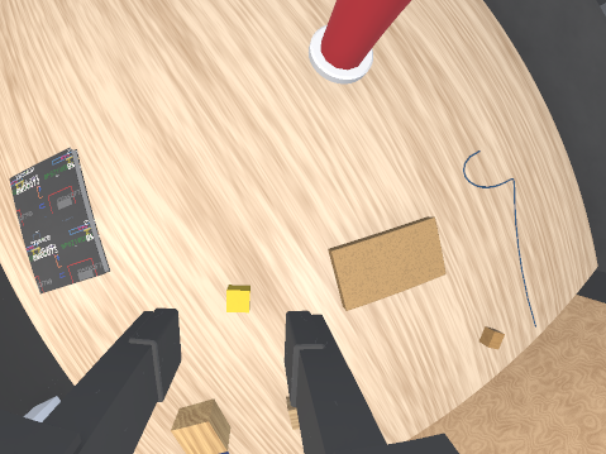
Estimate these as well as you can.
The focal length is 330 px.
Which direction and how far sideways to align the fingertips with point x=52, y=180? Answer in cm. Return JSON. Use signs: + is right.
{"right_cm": -28.3}

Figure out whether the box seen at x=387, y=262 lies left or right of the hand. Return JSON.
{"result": "right"}

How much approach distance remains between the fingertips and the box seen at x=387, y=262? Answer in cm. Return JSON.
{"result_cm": 28.2}

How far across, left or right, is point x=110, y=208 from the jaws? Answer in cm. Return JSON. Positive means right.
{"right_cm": -19.5}

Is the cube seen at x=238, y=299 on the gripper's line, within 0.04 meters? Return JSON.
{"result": false}

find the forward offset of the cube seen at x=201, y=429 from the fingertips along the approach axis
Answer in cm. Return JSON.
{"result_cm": 23.7}

